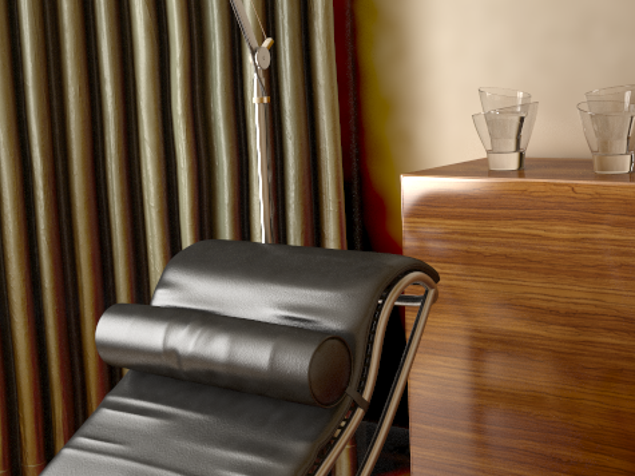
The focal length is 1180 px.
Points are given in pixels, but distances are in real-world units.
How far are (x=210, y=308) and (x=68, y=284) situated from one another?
3.31 ft

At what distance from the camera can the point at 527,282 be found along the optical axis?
261 cm

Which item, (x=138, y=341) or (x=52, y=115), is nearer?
(x=138, y=341)

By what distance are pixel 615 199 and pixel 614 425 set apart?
19.2 inches

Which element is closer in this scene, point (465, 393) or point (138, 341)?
point (138, 341)

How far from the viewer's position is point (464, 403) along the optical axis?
276 centimetres

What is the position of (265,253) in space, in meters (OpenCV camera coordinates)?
(-0.11, 0.03, 2.41)

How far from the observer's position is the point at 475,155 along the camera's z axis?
3.16m

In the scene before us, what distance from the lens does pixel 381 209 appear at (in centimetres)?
338

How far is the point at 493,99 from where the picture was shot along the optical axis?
107 inches

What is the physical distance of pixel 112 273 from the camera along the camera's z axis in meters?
3.29

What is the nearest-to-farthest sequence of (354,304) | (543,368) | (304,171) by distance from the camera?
1. (354,304)
2. (543,368)
3. (304,171)

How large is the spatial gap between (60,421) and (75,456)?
0.98m

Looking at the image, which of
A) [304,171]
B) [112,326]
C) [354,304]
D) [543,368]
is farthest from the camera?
[304,171]

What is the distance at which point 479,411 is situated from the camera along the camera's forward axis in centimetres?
274

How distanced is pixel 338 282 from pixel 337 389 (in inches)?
8.9

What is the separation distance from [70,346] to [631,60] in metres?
1.67

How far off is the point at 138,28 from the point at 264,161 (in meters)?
0.67

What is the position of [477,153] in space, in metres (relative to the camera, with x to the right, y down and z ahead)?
(0.43, -0.23, 3.15)

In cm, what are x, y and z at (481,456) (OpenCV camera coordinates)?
(38, 51, 276)

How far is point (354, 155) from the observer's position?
11.2 feet

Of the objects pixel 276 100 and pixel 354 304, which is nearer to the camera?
pixel 354 304

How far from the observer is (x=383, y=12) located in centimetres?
327
